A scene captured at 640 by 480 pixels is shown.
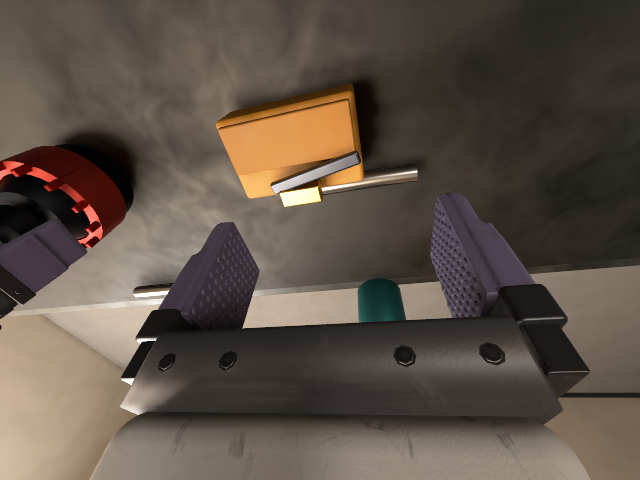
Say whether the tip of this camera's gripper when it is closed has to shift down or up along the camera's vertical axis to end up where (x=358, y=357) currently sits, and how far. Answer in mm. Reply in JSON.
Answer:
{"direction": "down", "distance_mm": 28}

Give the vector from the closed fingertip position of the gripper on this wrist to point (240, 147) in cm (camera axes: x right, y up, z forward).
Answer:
(-8.8, 9.3, 12.9)

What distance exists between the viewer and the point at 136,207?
387 mm

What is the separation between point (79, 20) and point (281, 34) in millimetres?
196

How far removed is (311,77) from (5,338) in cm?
325.3

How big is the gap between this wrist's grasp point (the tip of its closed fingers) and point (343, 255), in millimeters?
287

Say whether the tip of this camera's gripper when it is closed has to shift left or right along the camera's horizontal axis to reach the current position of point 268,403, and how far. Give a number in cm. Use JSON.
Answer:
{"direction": "left", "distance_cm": 1.9}

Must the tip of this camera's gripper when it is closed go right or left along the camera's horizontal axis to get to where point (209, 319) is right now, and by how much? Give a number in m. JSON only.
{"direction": "left", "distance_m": 0.051}

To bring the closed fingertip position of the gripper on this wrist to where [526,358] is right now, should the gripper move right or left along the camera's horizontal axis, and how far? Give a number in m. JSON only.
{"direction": "right", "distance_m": 0.035}

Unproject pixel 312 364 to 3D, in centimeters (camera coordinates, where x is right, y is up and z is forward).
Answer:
(-0.2, -2.9, 6.0)

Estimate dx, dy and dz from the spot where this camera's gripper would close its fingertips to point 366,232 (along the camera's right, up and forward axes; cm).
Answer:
(6.2, 1.0, 25.1)

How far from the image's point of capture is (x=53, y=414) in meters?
2.311

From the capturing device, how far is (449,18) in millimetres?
226

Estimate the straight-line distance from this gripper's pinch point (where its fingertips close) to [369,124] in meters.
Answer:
0.207

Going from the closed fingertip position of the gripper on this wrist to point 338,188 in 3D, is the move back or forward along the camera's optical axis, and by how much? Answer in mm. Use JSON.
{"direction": "forward", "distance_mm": 185}

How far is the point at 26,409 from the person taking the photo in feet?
7.035

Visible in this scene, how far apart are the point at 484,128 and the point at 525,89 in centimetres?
4.5

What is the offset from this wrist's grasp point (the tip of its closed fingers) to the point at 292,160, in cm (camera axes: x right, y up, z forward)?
(-3.6, 8.1, 13.4)

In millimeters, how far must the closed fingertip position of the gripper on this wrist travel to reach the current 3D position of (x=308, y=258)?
297

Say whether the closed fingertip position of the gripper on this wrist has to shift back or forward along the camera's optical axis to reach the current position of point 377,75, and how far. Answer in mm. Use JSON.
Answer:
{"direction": "forward", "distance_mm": 126}
